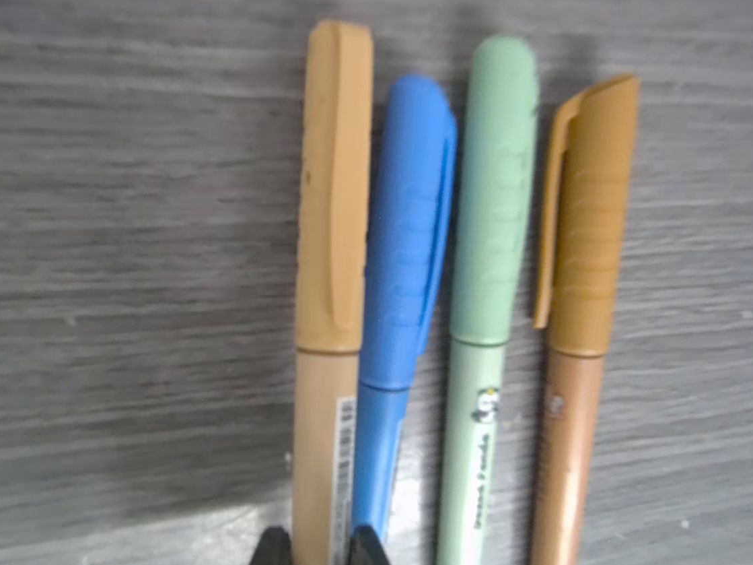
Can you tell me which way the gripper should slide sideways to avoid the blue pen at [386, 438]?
left

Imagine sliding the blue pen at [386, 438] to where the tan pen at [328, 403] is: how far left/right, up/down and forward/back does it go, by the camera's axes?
1.3 centimetres to the left / 1.0 centimetres up / 1.6 centimetres back

